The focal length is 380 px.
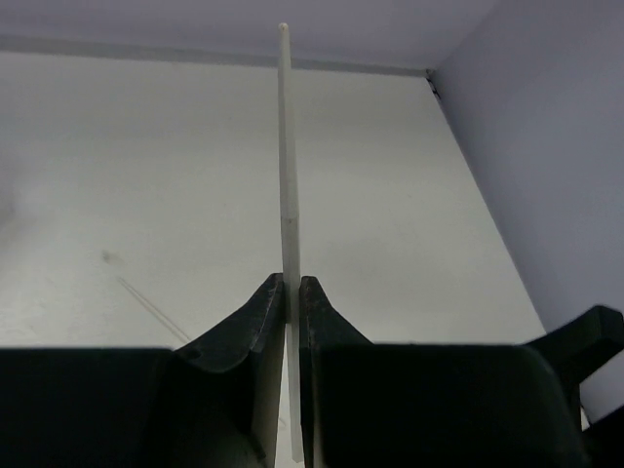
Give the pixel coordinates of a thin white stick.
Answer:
(285,146)

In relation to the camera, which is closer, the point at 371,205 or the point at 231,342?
the point at 231,342

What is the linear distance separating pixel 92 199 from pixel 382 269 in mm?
371

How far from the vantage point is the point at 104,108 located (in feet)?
1.46

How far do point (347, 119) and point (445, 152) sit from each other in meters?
0.21

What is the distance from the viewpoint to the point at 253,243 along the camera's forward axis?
0.47m

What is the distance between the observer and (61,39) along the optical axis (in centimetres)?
45.5

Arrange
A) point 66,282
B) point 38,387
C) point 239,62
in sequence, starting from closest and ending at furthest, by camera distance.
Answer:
point 38,387 → point 66,282 → point 239,62

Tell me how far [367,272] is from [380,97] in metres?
0.34

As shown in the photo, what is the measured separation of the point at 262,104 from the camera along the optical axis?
1.810 ft

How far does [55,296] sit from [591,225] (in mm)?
737

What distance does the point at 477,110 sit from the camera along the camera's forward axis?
0.73 metres

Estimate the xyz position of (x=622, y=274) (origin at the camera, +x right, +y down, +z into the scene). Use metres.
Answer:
(0.482, 0.053, 0.577)

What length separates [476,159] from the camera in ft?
2.46

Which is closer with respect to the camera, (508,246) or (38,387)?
(38,387)

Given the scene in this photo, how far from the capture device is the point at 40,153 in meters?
0.40

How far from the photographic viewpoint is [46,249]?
368mm

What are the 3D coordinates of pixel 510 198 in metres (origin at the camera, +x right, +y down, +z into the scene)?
(0.375, -0.077, 0.703)
